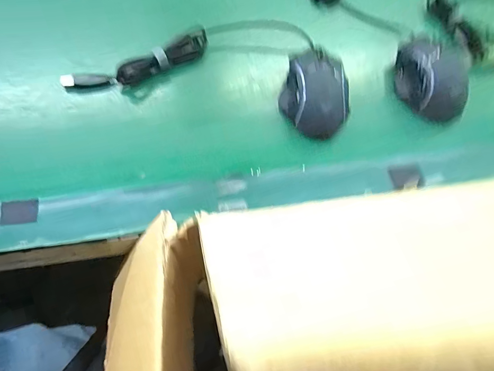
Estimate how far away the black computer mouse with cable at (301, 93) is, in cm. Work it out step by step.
Edge pixels: (61, 76), (338, 131)
True size ~ 33.9 cm
Size in the image = sqrt((338 - 61)**2 + (131 - 76)**2) = 282 px
Focal length ~ 310 px
Depth = focal length * true size / size in the image = 310 * 33.9 / 282 = 37.3 cm
